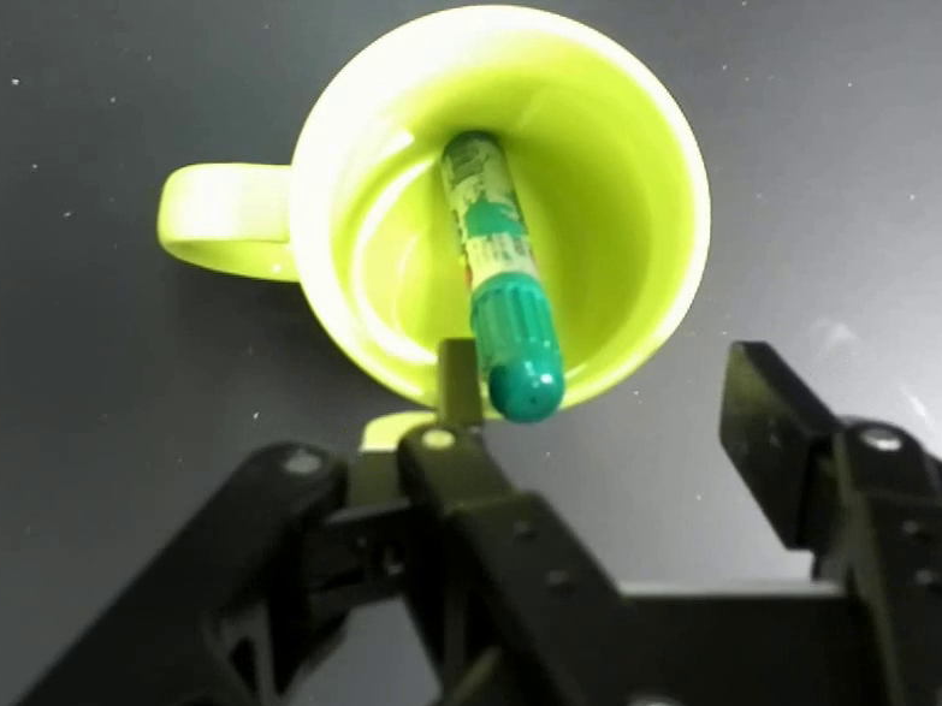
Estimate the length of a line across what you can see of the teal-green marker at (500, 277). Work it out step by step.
True size: about 1.5 cm
Edge pixels: (468, 283), (538, 270)
Size in pixels = sqrt((538 - 468)^2 + (283 - 270)^2) = 71 px
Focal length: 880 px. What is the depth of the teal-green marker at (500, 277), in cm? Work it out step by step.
Distance from the camera = focal length * true size / size in pixels = 880 * 1.5 / 71 = 18.6 cm
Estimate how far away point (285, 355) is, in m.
0.271
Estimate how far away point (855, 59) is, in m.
0.288
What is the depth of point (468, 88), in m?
0.216
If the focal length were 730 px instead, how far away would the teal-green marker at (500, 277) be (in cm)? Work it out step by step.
Distance from the camera = focal length * true size / size in pixels = 730 * 1.5 / 71 = 15.4 cm
